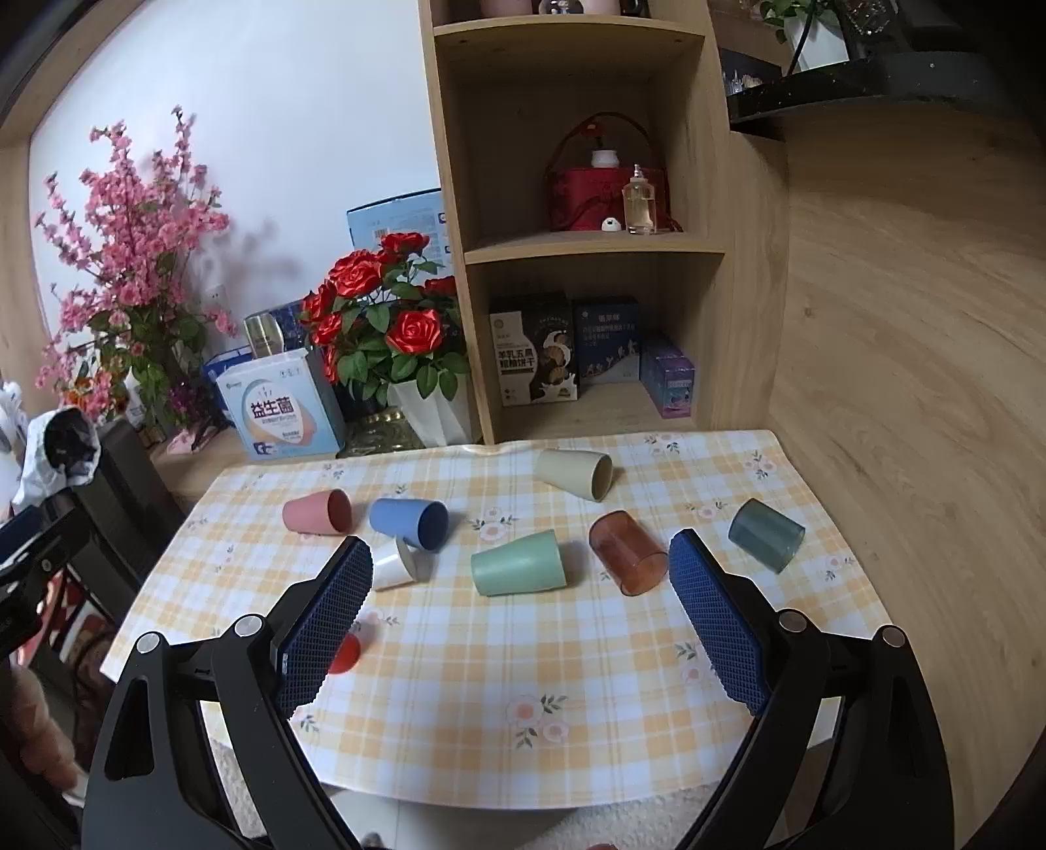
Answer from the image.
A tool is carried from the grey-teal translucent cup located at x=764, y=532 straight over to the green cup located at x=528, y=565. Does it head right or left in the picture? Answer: left
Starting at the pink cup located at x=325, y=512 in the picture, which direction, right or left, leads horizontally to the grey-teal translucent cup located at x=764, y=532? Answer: right
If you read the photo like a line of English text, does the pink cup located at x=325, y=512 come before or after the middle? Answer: before
